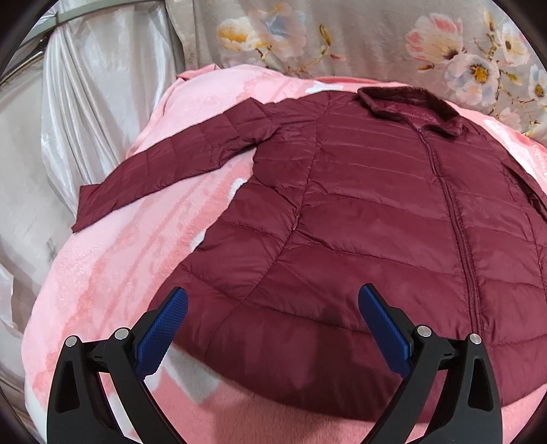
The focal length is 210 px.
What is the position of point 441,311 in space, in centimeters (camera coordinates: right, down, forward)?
(11.8, 5.9, 10.7)

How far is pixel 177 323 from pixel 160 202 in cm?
21.9

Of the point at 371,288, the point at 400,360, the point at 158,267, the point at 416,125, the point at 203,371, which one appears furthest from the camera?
the point at 416,125

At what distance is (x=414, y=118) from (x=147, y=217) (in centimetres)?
52.1

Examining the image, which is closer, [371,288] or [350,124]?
[371,288]

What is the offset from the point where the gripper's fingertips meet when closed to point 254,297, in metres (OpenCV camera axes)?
(-0.014, 0.014, 0.012)

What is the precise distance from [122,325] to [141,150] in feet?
1.27

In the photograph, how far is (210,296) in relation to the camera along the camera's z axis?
0.479 feet

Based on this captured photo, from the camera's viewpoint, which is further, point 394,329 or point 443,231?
point 443,231

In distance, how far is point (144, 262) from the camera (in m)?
0.20

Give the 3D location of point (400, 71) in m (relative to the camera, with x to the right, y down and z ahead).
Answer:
(0.353, -0.442, 0.389)

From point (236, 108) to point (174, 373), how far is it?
16.94 inches

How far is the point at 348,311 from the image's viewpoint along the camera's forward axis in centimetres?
12.5

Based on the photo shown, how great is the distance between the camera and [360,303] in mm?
108

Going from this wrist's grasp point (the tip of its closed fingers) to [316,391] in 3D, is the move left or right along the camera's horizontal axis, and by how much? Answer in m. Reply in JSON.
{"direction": "right", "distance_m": 0.024}

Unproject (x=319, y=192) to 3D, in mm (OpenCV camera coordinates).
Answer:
(45, -37, 209)

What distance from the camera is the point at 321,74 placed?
50.7 cm

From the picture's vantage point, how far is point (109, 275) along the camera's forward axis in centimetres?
19.8

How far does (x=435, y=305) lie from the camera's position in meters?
0.11

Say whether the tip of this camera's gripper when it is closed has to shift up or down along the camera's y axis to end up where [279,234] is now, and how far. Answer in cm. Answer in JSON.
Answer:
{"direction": "up", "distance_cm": 3.0}

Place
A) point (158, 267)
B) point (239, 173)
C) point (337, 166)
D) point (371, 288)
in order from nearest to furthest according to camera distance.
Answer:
point (371, 288) < point (158, 267) < point (337, 166) < point (239, 173)

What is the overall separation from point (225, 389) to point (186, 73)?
0.74 m

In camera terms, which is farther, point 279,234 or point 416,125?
point 416,125

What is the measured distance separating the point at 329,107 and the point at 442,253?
0.34 m

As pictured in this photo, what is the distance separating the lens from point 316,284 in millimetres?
143

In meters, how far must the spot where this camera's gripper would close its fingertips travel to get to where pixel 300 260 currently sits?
0.04

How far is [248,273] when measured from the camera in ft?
0.52
